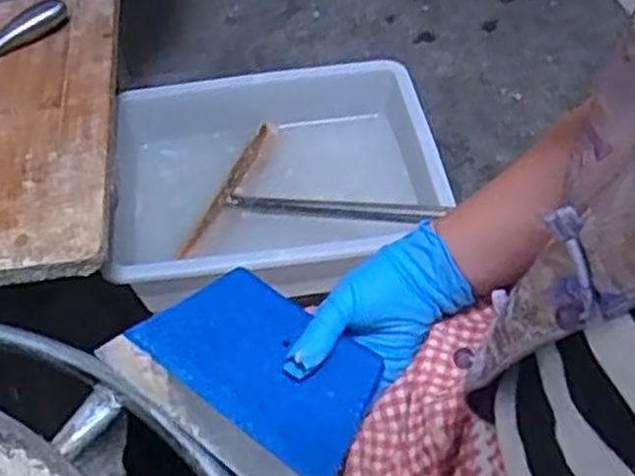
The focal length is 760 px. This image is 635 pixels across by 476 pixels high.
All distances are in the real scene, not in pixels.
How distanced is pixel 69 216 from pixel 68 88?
174 mm

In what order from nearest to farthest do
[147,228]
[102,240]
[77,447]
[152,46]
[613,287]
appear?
[613,287]
[77,447]
[102,240]
[147,228]
[152,46]

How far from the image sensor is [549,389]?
32.2 centimetres

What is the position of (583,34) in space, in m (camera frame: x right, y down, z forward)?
(0.547, -0.421, 1.570)

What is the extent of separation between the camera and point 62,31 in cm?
76.5

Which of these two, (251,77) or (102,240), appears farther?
(251,77)

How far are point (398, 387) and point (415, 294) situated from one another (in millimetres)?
69

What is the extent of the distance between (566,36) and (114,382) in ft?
4.348

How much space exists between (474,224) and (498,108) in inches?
39.65

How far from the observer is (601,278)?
26.6cm

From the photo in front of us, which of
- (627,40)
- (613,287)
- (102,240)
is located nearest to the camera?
(613,287)

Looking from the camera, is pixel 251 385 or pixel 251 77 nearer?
pixel 251 385

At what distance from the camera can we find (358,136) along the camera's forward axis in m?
0.940

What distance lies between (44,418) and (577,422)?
0.405 meters

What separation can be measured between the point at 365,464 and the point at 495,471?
0.445ft

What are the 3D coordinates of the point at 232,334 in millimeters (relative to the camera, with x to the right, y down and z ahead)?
(-62, 70, 558)

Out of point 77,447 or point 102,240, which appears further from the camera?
point 102,240

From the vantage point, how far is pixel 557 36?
1575 mm

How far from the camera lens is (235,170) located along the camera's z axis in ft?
2.935

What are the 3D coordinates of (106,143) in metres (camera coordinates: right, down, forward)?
(-0.188, -0.084, 0.669)

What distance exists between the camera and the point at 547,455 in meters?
0.323

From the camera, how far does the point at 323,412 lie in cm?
51.4

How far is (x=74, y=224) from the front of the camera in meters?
0.603
